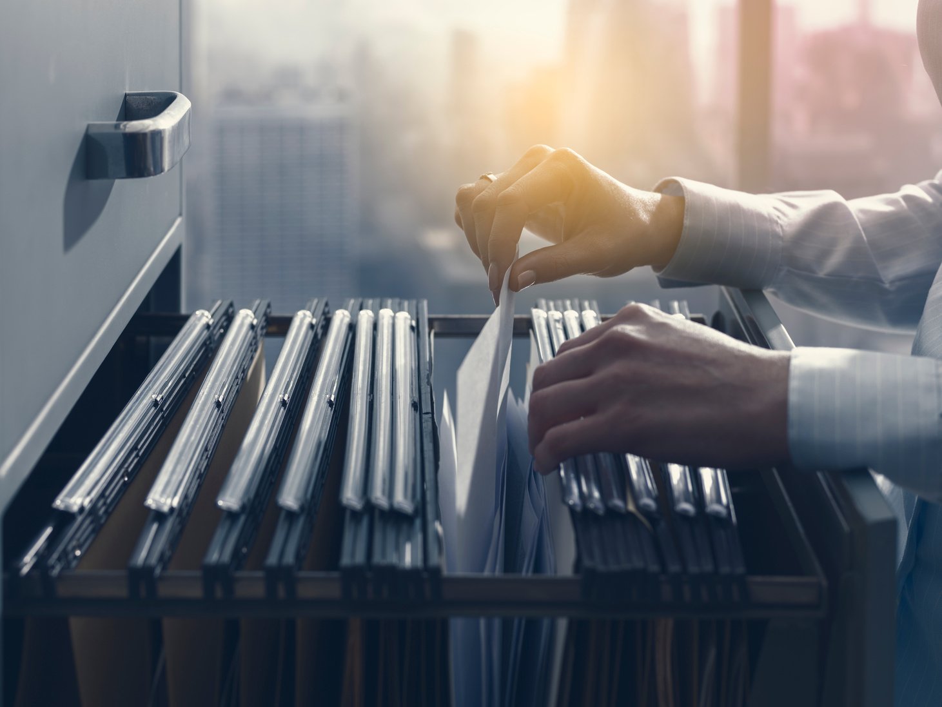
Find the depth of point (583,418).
74.1 cm
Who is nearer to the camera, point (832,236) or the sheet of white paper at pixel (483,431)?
The sheet of white paper at pixel (483,431)
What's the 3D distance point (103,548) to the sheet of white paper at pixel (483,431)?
21.0 cm
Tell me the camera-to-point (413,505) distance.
70.7 cm
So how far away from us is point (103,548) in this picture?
70.2 cm
